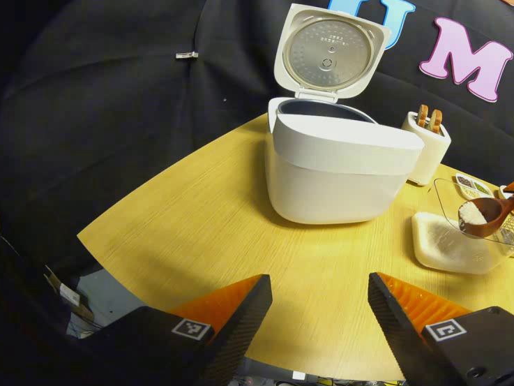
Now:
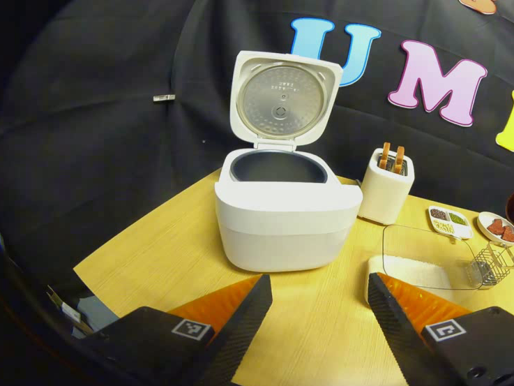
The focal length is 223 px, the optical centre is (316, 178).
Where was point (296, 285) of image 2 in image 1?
[345, 240]
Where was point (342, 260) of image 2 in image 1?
[387, 215]
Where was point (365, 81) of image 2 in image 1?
[398, 49]
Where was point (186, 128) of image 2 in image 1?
[208, 85]
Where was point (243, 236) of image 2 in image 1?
[303, 173]
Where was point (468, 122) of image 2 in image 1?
[493, 98]
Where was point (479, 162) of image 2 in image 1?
[500, 138]
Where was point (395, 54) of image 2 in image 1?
[428, 27]
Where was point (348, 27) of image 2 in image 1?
out of view
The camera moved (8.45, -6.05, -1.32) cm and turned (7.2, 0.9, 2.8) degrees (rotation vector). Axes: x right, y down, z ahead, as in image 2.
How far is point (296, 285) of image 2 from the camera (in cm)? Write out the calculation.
In image 1: (345, 240)
Lens distortion: too large to triangulate
Estimated depth ~ 35.4 cm
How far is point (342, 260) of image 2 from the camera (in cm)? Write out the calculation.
In image 1: (387, 215)
Lens distortion: too large to triangulate
Estimated depth ~ 43.1 cm
